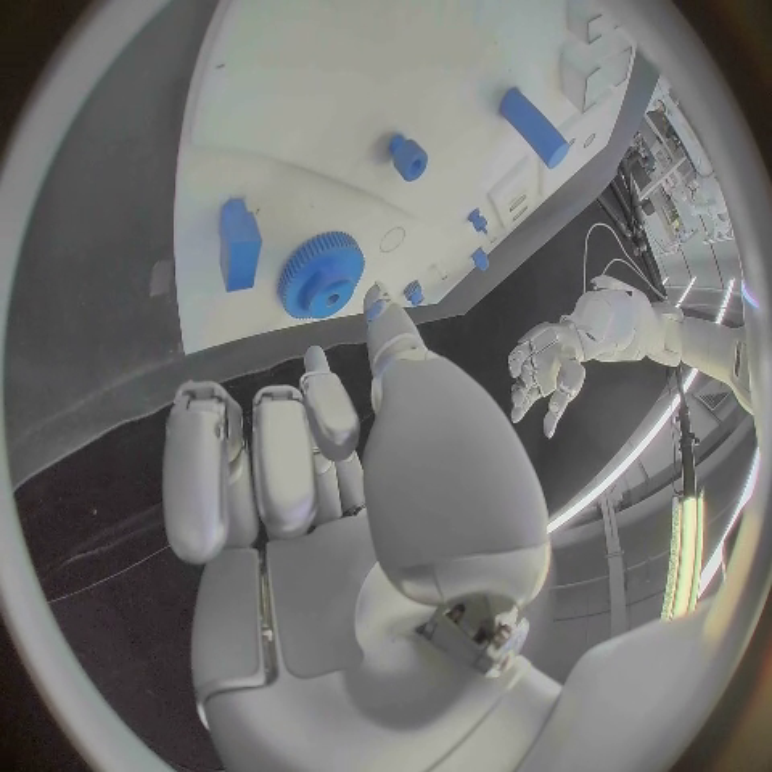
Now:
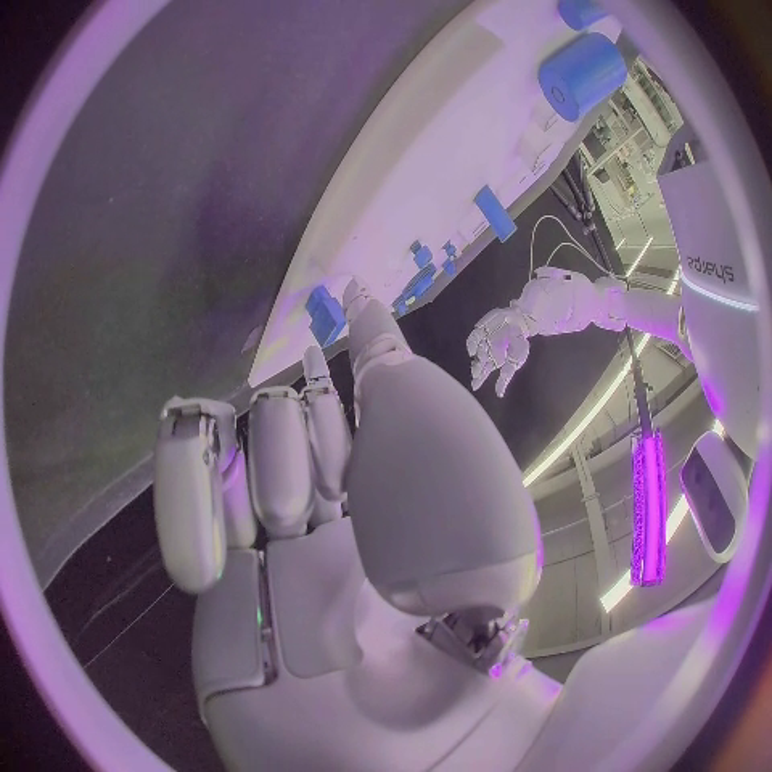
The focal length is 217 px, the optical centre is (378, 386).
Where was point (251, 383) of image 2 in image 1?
[186, 346]
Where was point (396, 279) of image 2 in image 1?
[401, 245]
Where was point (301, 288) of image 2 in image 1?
[204, 199]
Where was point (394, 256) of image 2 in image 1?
[361, 158]
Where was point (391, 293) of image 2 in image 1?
[399, 271]
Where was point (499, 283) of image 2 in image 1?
[541, 304]
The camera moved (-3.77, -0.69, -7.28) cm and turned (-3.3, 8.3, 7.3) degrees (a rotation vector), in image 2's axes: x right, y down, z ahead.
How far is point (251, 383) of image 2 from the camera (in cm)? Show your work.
In image 1: (186, 346)
Lens distortion: too large to triangulate
Depth by eye: about 16.1 cm
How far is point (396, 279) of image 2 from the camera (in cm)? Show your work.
In image 1: (401, 245)
Lens distortion: too large to triangulate
Depth by eye: about 23.6 cm
